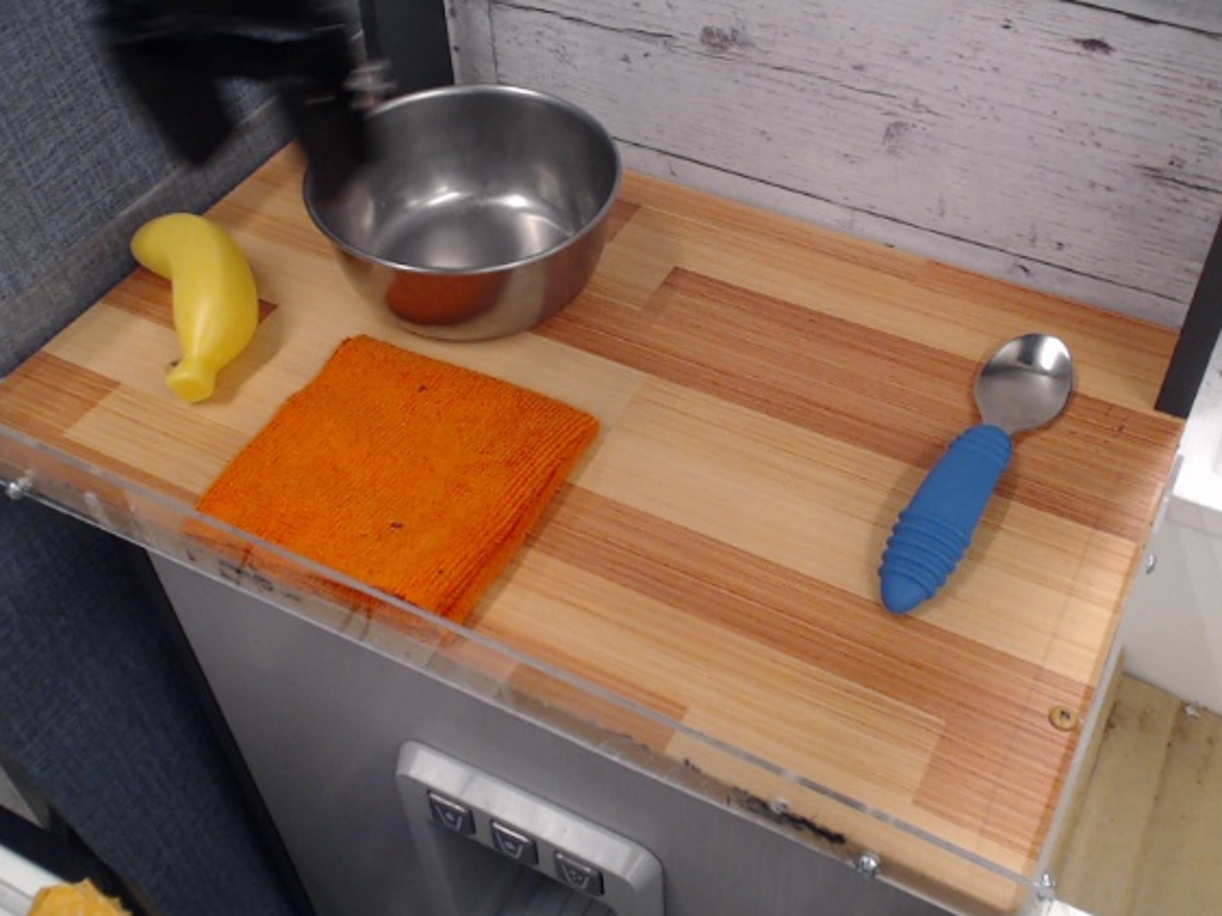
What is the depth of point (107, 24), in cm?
40.6
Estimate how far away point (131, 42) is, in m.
0.404
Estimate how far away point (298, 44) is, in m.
0.381
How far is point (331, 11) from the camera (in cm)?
37.0
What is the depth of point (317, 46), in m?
0.379
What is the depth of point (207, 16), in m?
0.377
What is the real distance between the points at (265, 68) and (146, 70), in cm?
4.5
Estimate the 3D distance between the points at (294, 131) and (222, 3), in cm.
4.0
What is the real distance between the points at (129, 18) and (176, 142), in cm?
4.2
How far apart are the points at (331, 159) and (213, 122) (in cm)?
6.8
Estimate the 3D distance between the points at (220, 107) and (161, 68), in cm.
2.9
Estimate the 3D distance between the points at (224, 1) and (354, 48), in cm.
3.8
